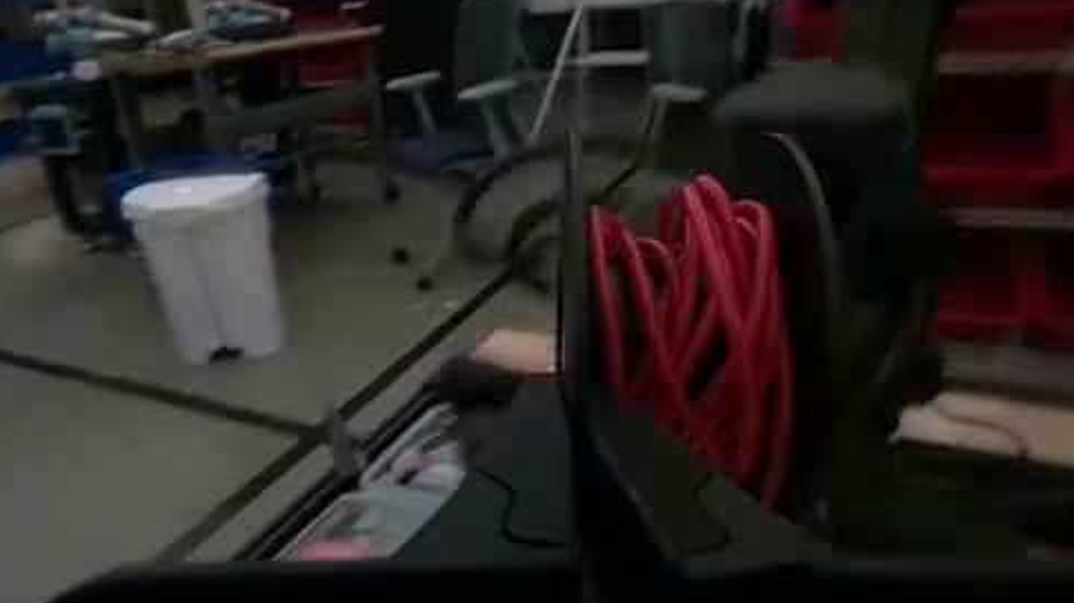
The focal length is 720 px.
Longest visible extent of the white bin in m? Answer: In real life, the white bin is about 0.61 meters long.
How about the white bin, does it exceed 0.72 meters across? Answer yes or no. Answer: no
